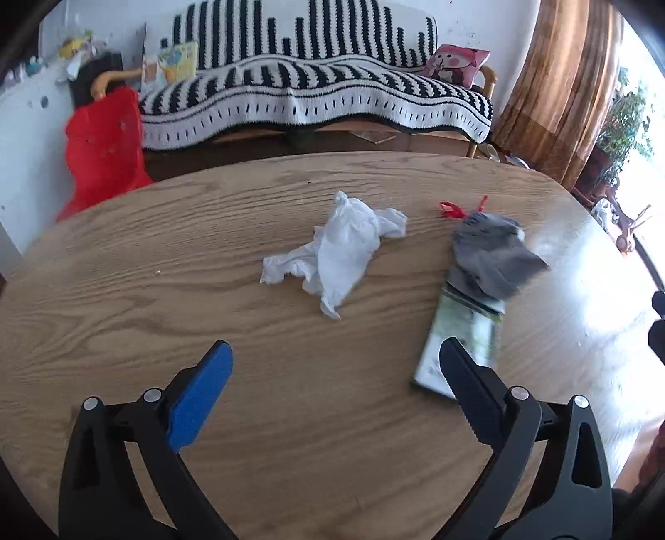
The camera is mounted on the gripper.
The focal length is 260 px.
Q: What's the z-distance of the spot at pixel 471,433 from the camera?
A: 4.8 inches
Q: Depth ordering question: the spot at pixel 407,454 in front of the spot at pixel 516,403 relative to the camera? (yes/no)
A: no
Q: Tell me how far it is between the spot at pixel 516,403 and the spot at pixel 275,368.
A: 5.2 inches
